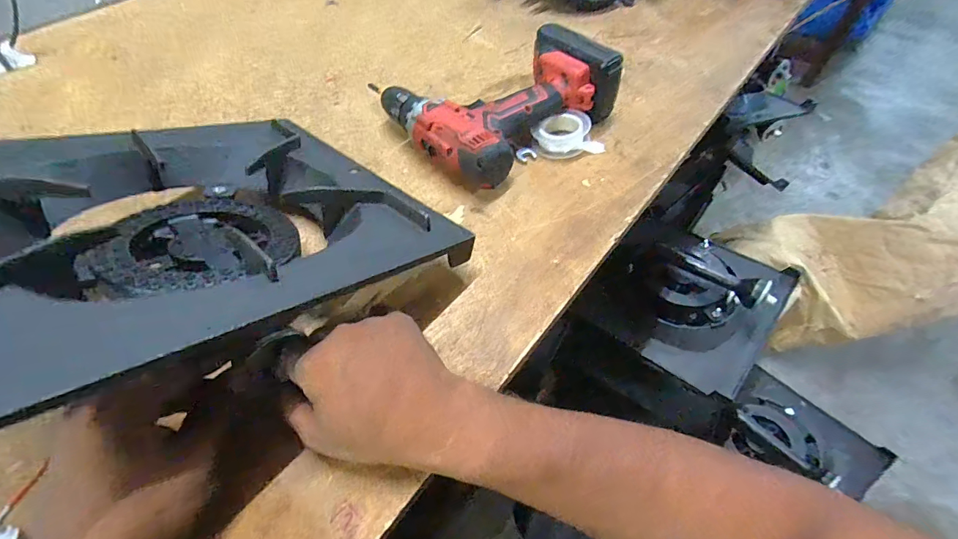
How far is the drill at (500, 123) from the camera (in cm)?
45.3
